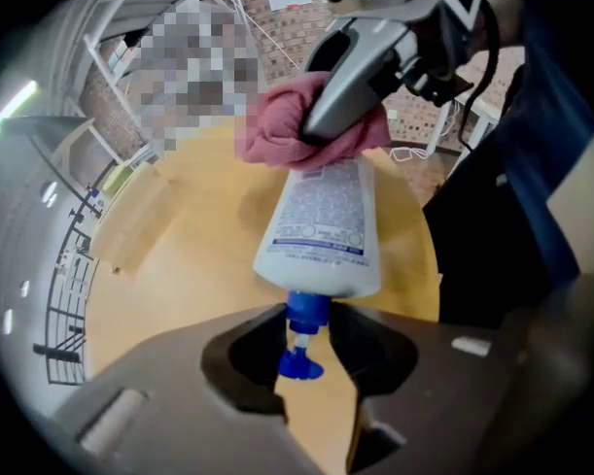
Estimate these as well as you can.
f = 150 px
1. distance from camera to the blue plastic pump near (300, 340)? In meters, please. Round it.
~0.09 m
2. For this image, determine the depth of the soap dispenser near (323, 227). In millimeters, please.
~95 mm
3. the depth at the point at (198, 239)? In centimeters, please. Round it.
~18 cm
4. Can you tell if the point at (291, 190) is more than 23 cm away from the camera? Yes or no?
no
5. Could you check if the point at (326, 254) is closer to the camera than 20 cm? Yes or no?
yes
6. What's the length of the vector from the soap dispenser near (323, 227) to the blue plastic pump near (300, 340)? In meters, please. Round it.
~0.08 m
